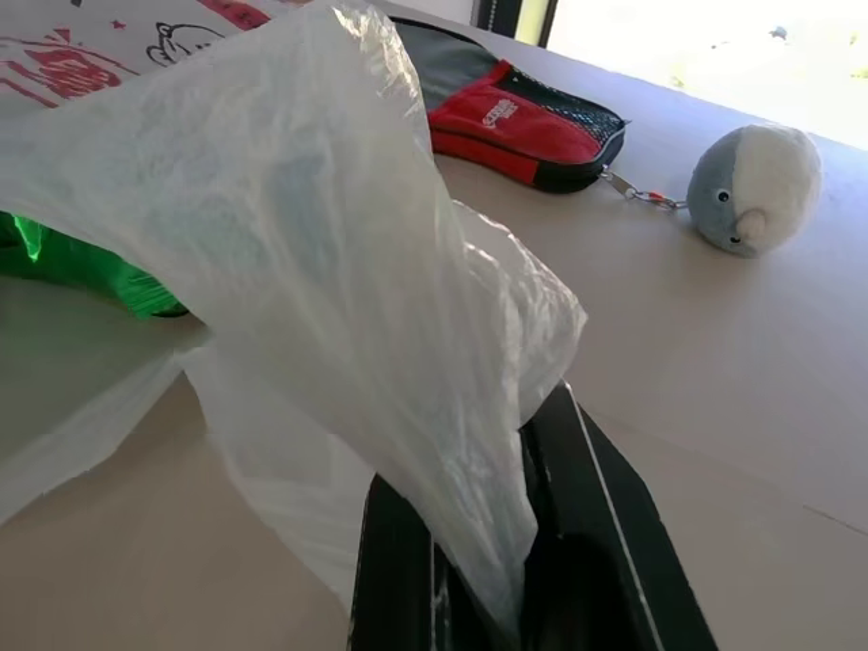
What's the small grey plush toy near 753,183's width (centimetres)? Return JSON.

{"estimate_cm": 6.9}

